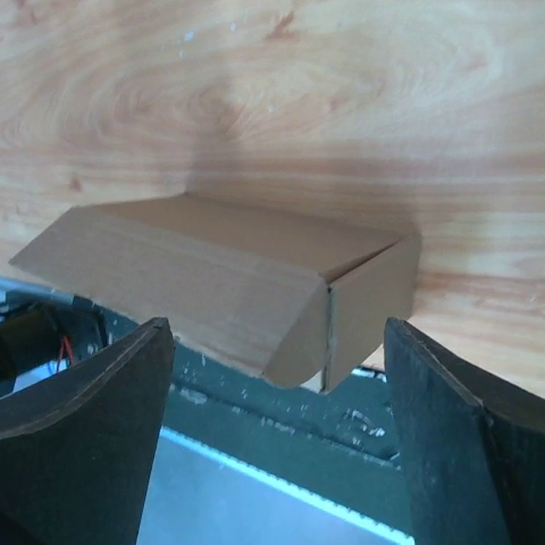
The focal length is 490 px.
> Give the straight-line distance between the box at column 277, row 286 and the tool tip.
The box is 1.9 inches away.
